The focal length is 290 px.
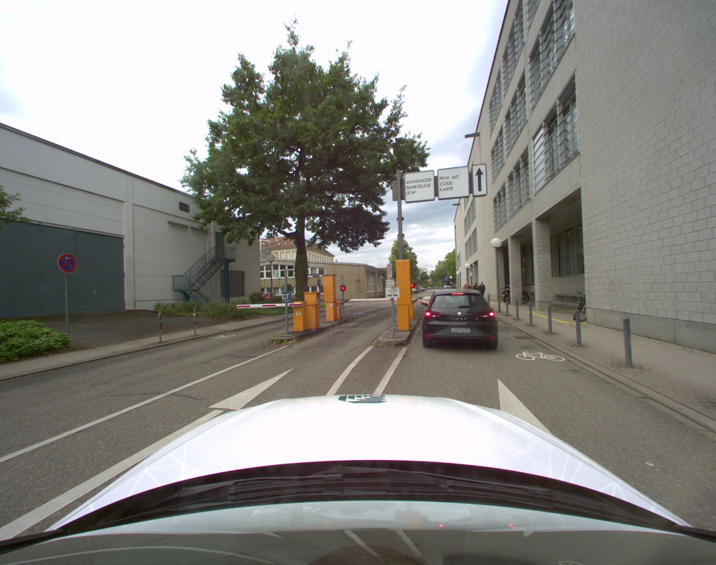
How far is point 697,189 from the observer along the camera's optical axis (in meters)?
5.63

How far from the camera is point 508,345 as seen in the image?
282 inches

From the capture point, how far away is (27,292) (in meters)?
12.6

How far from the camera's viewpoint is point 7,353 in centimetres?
703

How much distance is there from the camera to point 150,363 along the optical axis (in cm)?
671

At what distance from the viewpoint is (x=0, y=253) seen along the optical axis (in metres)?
11.9

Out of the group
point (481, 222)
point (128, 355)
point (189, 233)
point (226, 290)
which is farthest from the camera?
point (481, 222)

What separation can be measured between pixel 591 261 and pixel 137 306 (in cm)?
2236

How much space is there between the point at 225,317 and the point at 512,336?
13456mm

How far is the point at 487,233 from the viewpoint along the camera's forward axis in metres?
29.1

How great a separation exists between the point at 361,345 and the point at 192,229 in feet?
63.0

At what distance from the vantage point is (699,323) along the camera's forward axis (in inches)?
224

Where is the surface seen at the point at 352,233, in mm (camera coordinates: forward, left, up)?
(25574, 519, 4275)

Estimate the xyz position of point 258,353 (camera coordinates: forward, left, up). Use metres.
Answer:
(7.15, 2.51, -1.77)

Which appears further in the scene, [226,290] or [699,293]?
[226,290]

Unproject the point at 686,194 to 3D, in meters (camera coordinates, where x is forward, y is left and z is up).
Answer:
(5.90, -6.72, 1.78)

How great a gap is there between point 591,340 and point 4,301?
20972 millimetres

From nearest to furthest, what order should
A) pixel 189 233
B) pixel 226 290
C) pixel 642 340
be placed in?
1. pixel 642 340
2. pixel 189 233
3. pixel 226 290

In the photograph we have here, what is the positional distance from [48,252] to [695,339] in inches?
891

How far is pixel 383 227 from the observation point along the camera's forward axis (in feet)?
71.3

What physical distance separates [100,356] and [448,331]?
29.8 feet

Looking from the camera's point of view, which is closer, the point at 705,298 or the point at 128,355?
the point at 705,298

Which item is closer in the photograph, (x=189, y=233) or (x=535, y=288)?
(x=535, y=288)
